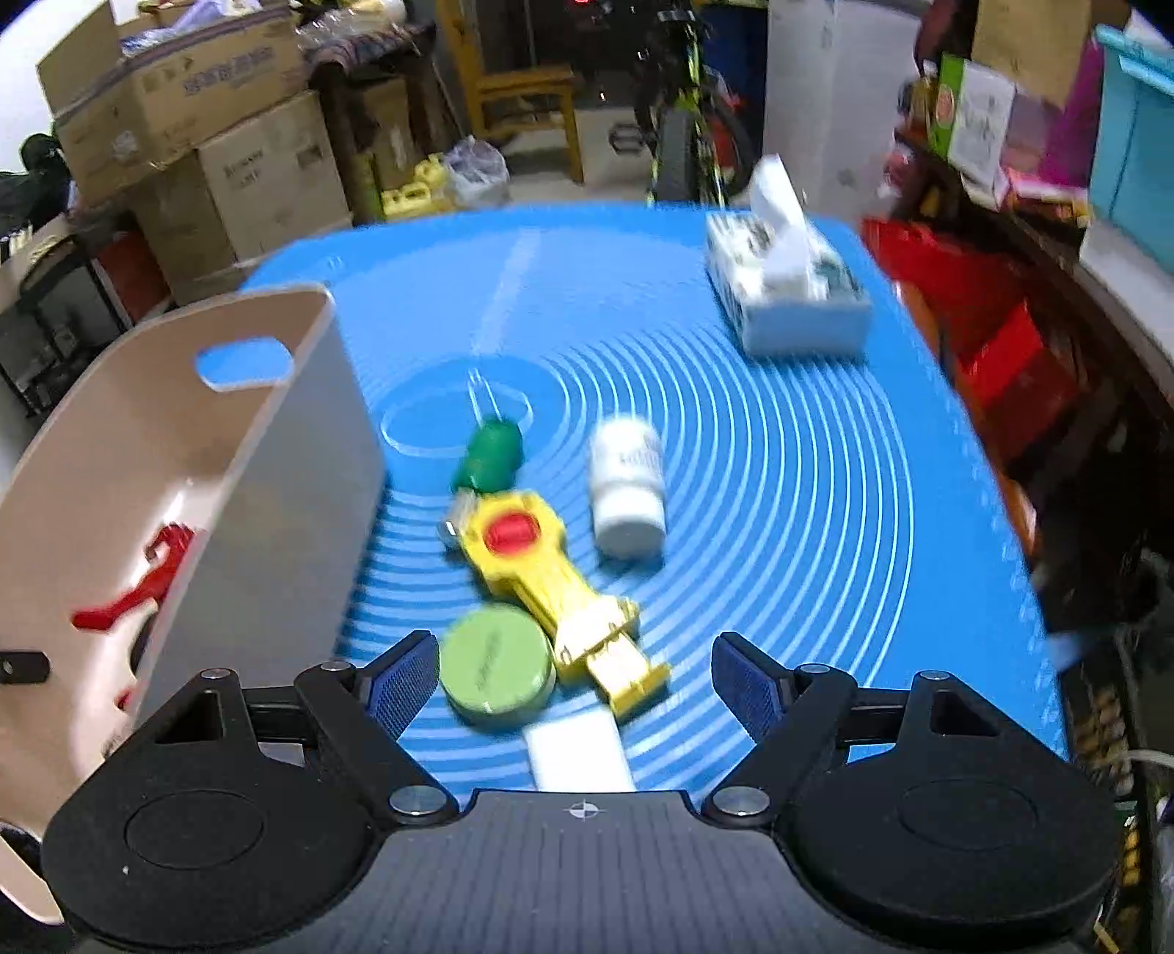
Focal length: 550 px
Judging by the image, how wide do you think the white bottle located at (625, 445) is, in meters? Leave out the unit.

0.035

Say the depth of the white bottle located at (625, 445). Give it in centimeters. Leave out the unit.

26.4

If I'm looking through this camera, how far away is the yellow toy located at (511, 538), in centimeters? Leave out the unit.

25.2

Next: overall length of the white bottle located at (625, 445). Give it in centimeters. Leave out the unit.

7.2

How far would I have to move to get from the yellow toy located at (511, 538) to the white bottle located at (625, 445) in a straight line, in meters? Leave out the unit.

0.070

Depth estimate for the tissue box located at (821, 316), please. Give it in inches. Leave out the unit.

12.8

